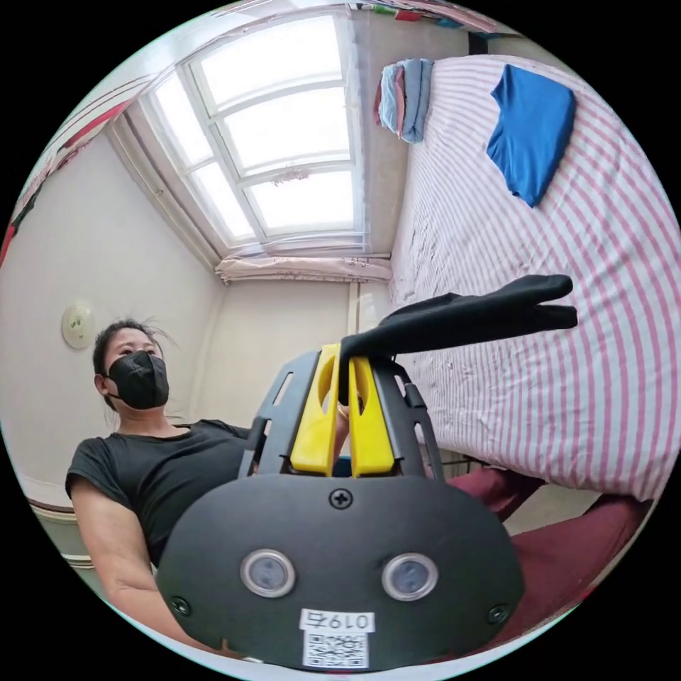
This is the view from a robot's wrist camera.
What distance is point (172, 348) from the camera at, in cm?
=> 198.1cm
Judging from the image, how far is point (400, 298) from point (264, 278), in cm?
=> 198.9cm
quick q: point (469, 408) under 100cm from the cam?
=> yes
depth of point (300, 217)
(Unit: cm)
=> 218.3cm
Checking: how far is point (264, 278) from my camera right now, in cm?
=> 273.3cm
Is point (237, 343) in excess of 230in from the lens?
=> no
